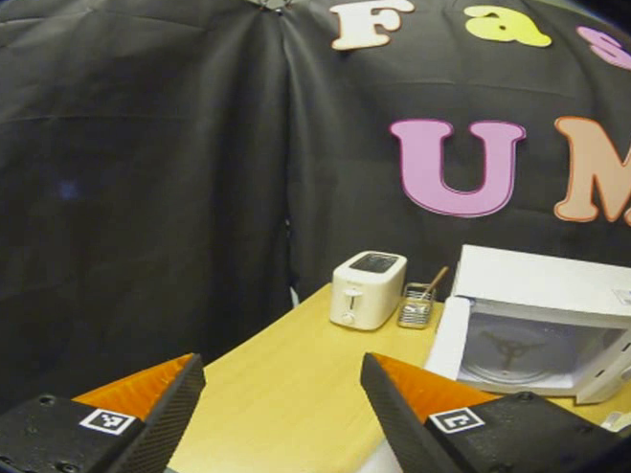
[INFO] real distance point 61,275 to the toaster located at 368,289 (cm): 60.8
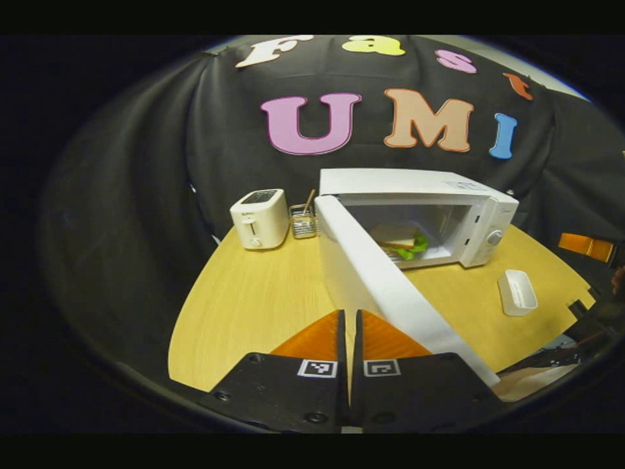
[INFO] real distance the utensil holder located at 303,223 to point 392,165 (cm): 36.2
